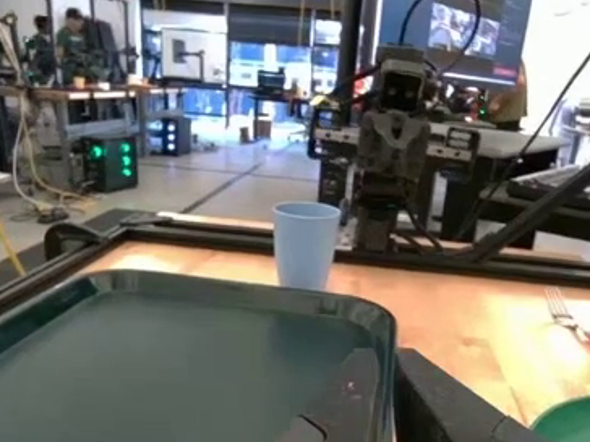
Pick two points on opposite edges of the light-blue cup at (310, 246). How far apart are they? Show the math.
Real span ≈ 6.9 cm
Edges: (274, 246), (334, 246)
Span in pixels = 334 − 274 = 60 px
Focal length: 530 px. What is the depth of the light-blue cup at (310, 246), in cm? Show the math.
Distance from the camera = focal length × real span / span in pixels = 530 × 6.9 / 60 = 61.0 cm
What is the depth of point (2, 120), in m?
4.16
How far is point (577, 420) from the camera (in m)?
0.37
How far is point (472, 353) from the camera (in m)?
0.53
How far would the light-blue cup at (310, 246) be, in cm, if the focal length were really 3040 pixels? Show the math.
Distance from the camera = focal length × real span / span in pixels = 3040 × 6.9 / 60 = 349.6 cm
